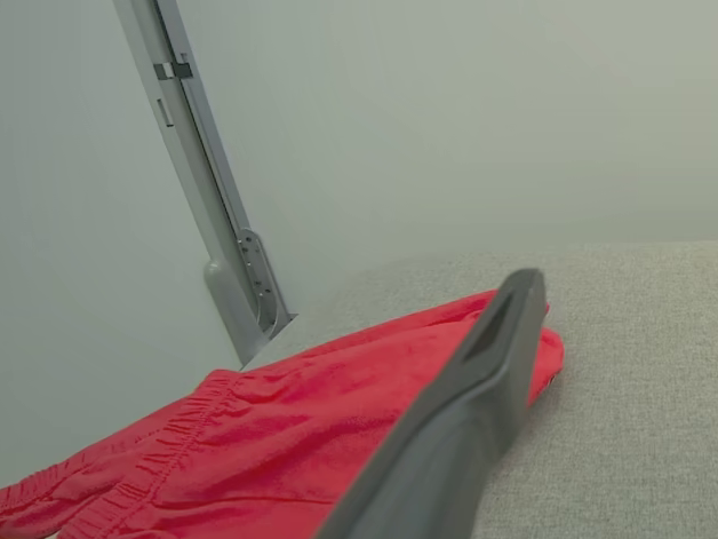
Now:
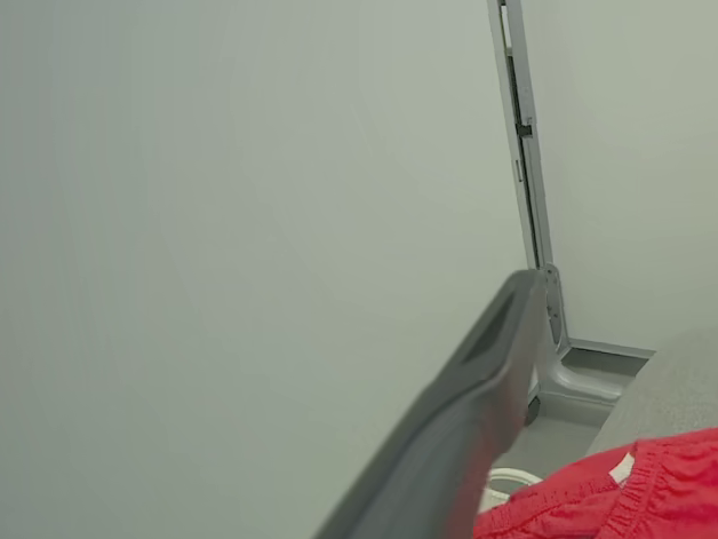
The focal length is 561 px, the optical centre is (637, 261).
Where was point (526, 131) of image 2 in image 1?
[185, 70]
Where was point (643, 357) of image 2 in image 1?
hidden
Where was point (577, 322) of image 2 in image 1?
[302, 293]
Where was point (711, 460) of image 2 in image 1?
[295, 374]
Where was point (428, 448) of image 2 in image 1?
on the gripper
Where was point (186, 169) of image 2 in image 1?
out of view
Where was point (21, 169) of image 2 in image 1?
out of view
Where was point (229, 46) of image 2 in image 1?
out of view
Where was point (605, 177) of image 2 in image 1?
[298, 121]
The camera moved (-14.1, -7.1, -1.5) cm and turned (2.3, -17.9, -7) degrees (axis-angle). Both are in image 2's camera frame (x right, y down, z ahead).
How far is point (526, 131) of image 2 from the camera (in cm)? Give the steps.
In image 1: (185, 70)
Lens distortion: too large to triangulate
Depth ~ 94.2 cm
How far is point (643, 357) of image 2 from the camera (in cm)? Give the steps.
In image 1: hidden, so can't triangulate
Depth ~ 105.5 cm
